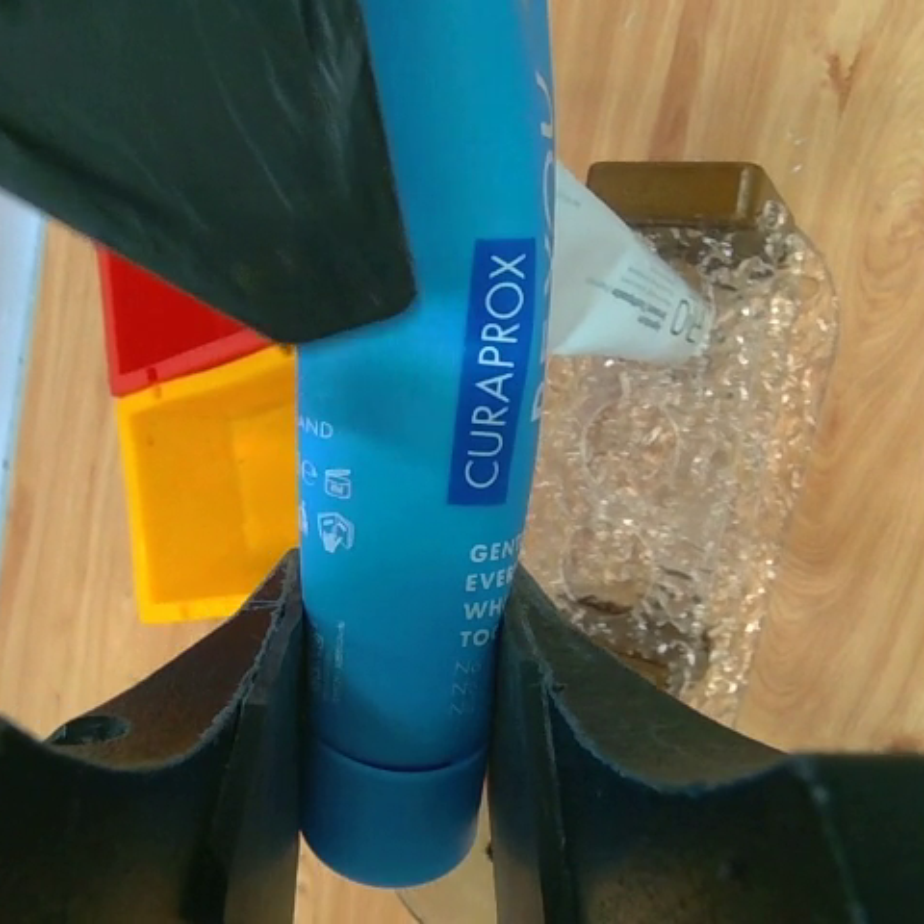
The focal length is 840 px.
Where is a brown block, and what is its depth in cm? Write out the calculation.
Position in the image: (676, 191)
Endpoints: (685, 162), (685, 226)
Apparent size = 226 - 162 = 64 px
True size ≈ 2.1 cm
Distance from the camera = focal length × true size / apparent size = 840 × 2.1 / 64 = 27.6 cm
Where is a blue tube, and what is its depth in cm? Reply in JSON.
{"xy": [409, 385], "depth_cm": 9.4}
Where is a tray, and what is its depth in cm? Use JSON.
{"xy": [686, 482], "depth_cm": 35.1}
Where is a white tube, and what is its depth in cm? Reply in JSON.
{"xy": [618, 301], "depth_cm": 24.9}
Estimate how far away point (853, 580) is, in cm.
32.3
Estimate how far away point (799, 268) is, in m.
0.320
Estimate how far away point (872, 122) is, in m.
0.317
